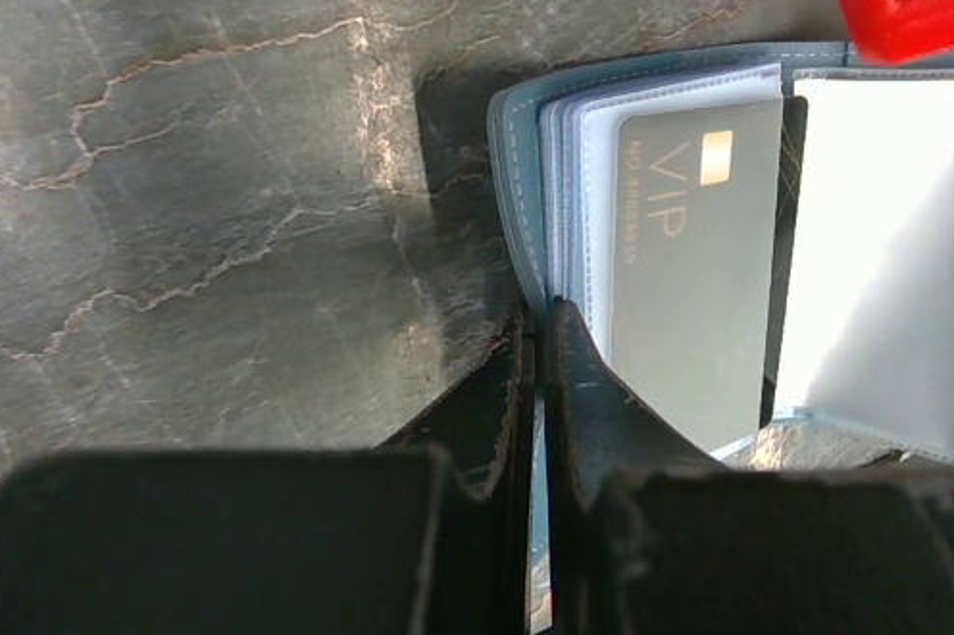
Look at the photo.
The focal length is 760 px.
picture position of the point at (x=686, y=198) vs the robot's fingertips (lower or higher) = higher
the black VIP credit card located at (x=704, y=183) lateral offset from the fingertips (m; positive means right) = +0.033
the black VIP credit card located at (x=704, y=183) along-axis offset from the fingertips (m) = 0.024
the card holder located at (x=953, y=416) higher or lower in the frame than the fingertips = lower
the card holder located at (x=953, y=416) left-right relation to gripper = right
